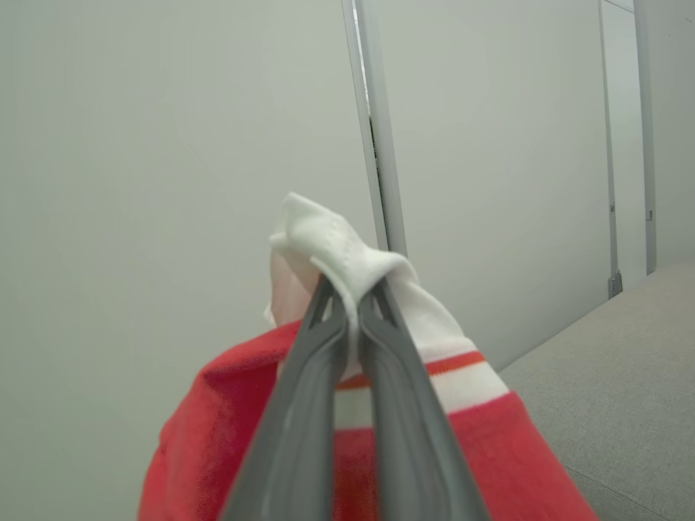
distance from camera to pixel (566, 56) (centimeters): 105
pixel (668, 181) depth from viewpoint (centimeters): 111
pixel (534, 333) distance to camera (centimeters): 111
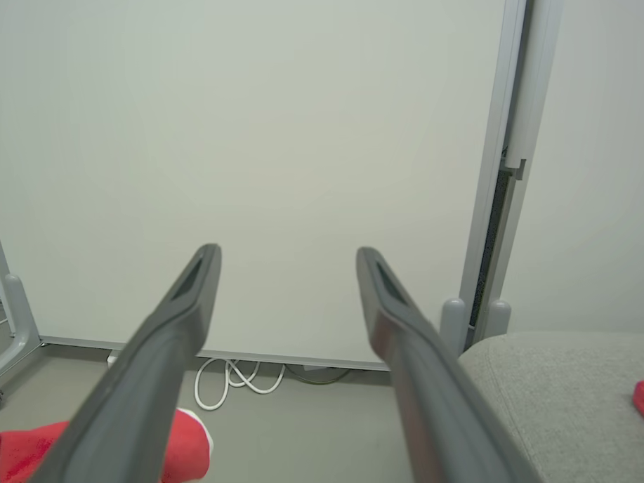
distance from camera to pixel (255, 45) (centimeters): 53
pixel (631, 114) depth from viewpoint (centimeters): 54
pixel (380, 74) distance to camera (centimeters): 54
